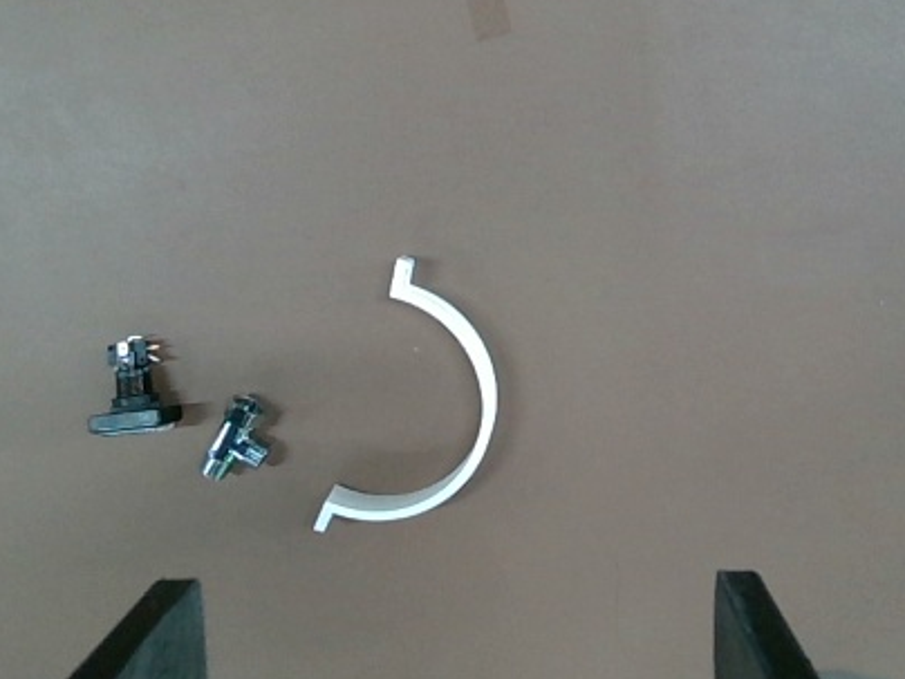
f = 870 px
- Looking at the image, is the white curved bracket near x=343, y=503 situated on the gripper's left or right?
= left
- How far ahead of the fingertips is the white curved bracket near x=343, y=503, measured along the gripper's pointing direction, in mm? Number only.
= 405
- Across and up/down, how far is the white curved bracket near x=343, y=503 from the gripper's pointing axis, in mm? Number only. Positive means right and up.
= -107, -131
